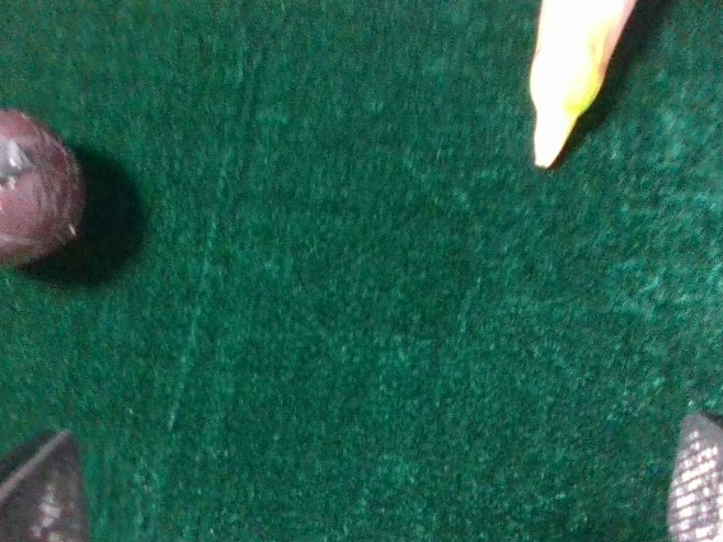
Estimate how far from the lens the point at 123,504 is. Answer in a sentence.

The distance from the camera to the point at 123,504 is 31.7 centimetres.

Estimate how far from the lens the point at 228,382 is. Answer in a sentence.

The distance from the camera to the point at 228,382 is 31.9 centimetres.

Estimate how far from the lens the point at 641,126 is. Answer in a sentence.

The distance from the camera to the point at 641,126 is 32.3 centimetres.

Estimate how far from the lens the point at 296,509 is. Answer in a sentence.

The distance from the camera to the point at 296,509 is 31.5 centimetres.

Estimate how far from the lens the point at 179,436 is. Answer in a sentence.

The distance from the camera to the point at 179,436 is 31.8 centimetres.

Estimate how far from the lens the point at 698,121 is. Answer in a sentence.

The distance from the camera to the point at 698,121 is 32.2 centimetres.

